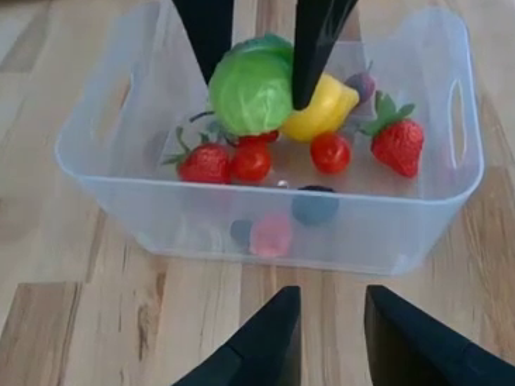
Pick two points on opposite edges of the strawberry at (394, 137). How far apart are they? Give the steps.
True size ~ 4.3 cm
Edge pixels: (384, 163), (408, 104)
Size in the image = sqrt((408 - 384)**2 + (163 - 104)**2) = 64 px
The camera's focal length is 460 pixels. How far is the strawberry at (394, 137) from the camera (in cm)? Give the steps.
Distance from the camera = focal length * true size / size in the image = 460 * 4.3 / 64 = 30.9 cm
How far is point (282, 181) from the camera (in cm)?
30.0
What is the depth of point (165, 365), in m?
0.239
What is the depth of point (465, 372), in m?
0.065
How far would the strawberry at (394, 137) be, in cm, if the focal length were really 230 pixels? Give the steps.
Distance from the camera = focal length * true size / size in the image = 230 * 4.3 / 64 = 15.5 cm
